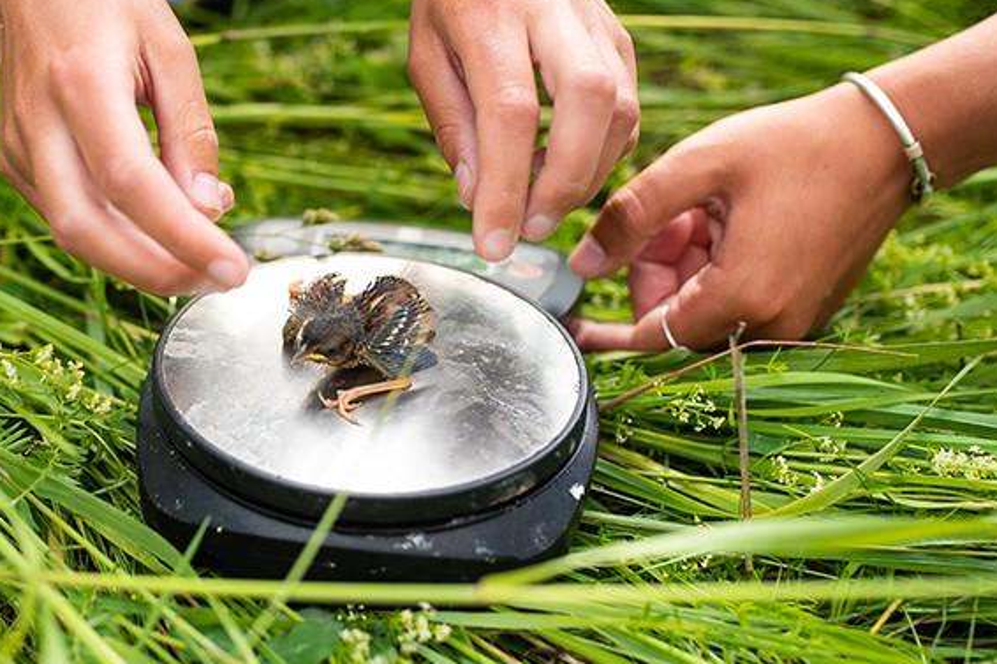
Need to know the nearer one: the digital scale or the silver bracelet. Tell me briefly.
the digital scale
Can I get the width of the digital scale? Answer in a sentence.
I'd put it at 13.6 cm.
